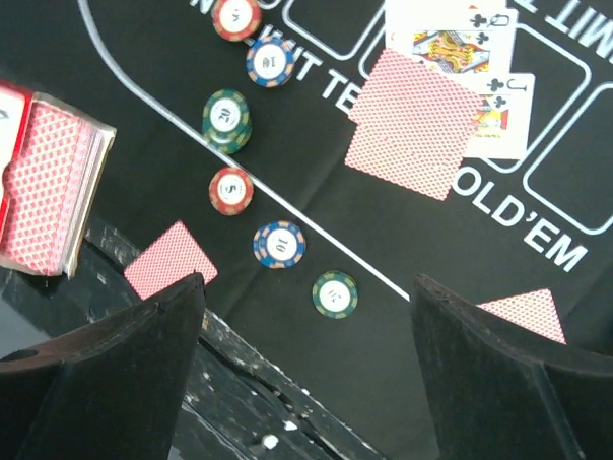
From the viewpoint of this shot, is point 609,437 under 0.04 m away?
no
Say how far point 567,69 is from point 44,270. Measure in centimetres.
34.9 cm
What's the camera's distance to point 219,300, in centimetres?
Somewhere near 38.4 cm.
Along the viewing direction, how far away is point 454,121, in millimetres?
311 mm.
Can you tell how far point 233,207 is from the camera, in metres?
Somewhere near 0.356 m.
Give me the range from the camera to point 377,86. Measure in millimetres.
I'd estimate 321 mm.
